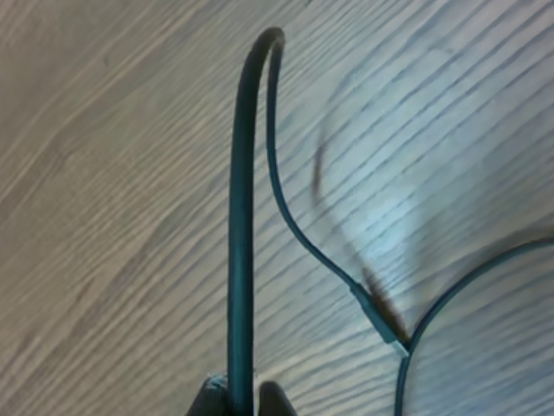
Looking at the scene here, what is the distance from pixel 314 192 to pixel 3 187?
249mm

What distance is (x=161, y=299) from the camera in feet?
1.094

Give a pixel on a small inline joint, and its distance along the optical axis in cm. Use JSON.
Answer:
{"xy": [381, 319], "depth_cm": 28.5}

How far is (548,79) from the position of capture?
0.832 ft

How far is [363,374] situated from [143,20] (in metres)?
0.265

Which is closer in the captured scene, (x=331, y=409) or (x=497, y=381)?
(x=497, y=381)

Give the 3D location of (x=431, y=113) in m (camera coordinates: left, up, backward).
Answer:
(-0.083, 0.051, -0.272)

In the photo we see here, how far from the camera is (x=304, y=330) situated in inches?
11.86

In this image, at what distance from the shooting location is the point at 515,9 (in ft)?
0.842

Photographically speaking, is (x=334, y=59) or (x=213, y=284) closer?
(x=334, y=59)

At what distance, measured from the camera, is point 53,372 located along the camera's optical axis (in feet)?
1.208

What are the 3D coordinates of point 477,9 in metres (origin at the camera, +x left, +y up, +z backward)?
(-0.103, 0.102, -0.262)

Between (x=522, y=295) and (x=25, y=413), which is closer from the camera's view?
(x=522, y=295)

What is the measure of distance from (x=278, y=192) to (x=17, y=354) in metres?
0.256

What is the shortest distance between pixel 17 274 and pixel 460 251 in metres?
0.322

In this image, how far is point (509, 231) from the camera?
0.262m

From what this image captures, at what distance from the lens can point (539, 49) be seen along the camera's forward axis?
0.254 metres

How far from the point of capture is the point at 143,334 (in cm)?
34.0
